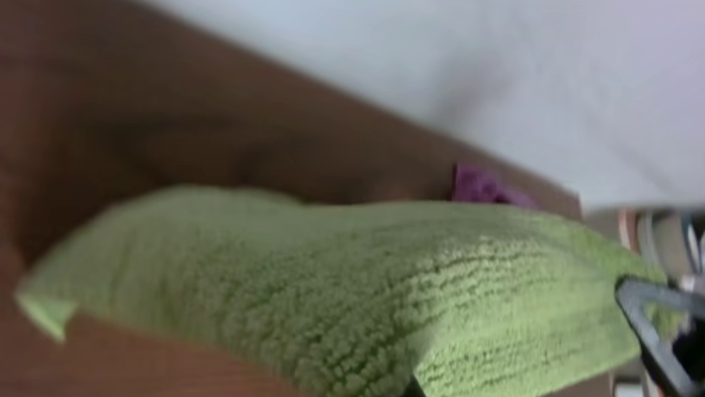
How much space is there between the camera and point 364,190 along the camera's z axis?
0.45m

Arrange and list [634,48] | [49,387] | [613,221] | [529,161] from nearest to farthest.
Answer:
[49,387]
[634,48]
[529,161]
[613,221]

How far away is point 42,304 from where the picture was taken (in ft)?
0.78

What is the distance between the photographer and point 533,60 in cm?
49.2

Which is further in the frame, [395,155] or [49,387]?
[395,155]

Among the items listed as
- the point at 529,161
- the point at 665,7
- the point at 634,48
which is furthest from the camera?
the point at 529,161

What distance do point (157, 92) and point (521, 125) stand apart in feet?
1.60

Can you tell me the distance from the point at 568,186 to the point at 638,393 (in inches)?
21.36

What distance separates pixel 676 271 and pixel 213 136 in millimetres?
1225

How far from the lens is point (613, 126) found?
66.2cm

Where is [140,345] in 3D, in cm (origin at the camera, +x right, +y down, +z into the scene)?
(-12.7, 8.9, 27.3)

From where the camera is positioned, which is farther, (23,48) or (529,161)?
(529,161)

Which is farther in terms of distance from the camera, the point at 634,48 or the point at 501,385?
the point at 634,48

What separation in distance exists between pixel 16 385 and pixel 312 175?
250mm

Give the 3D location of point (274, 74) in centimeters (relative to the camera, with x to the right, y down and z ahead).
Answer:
(-6.7, -10.7, 39.9)

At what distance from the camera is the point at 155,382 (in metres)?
0.27

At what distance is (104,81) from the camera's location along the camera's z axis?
0.29m

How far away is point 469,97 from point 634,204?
0.79 m

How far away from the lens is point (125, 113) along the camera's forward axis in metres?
0.30

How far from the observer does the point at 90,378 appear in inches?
9.88

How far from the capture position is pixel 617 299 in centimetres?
24.5

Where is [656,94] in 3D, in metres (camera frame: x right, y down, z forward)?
(0.400, -0.137, 0.583)
